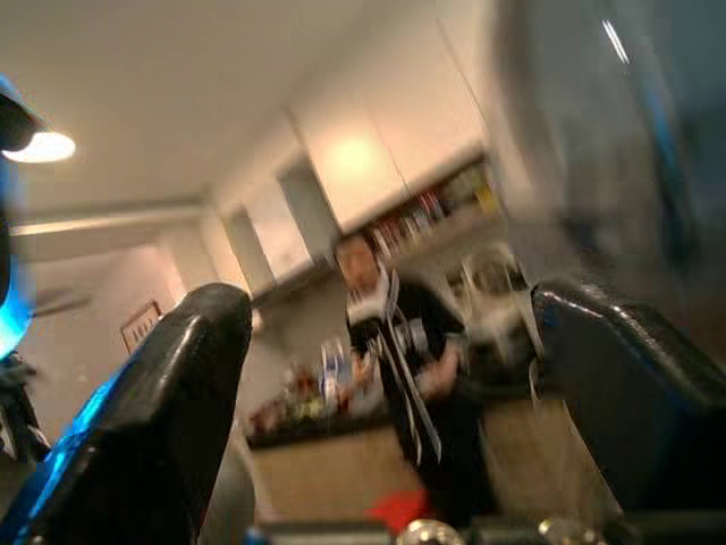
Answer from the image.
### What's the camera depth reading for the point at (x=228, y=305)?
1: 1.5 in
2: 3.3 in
2: 3.3 in

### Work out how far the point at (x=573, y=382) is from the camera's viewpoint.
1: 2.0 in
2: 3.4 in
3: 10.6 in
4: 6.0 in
2: 3.4 in

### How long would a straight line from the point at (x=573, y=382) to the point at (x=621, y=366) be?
0.6 in

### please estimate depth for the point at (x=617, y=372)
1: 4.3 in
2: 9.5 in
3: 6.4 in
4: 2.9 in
4: 2.9 in

